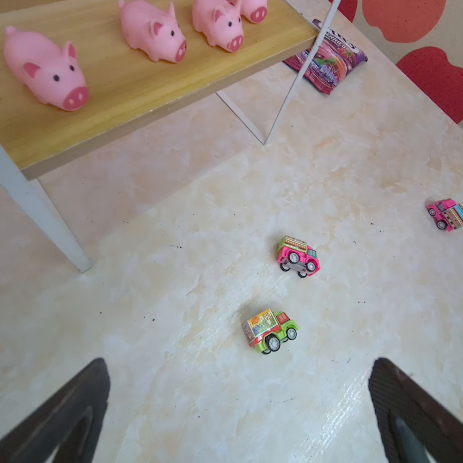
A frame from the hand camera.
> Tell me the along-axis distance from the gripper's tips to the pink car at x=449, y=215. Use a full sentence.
Along the tool axis, the pink car at x=449, y=215 sits beyond the tool tip by 29.2 centimetres.
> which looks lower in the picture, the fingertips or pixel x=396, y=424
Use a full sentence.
Pixel x=396, y=424 is lower in the picture.
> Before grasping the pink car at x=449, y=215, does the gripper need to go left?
No
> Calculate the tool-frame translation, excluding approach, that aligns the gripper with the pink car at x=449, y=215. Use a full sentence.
In the tool frame, pointing the fingers straight at the pink car at x=449, y=215 calls for a shift of 31.3 centimetres right and 9.2 centimetres down.
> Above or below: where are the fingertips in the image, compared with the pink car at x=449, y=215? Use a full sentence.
In the image, the fingertips are below the pink car at x=449, y=215.
